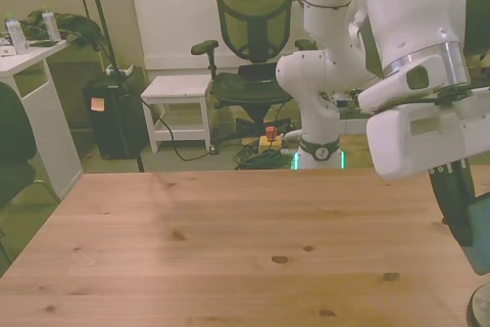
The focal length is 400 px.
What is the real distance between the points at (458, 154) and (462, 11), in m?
0.184
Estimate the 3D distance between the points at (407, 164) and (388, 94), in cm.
7.5
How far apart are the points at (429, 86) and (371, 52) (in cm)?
12.2
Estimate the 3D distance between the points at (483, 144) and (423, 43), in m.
0.147
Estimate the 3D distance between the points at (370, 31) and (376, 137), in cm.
16.5
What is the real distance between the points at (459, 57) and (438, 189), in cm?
14.6
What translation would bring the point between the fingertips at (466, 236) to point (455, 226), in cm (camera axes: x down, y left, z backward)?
-1.2, 1.4, 0.5
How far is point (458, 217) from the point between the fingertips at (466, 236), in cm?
3.1
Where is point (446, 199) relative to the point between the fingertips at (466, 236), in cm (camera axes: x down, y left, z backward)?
-4.3, 2.7, 0.9
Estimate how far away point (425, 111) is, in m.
0.436
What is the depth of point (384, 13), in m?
0.448
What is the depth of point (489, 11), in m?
0.485
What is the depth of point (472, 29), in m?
0.497
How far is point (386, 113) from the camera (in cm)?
41.7
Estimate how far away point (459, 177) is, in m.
0.465
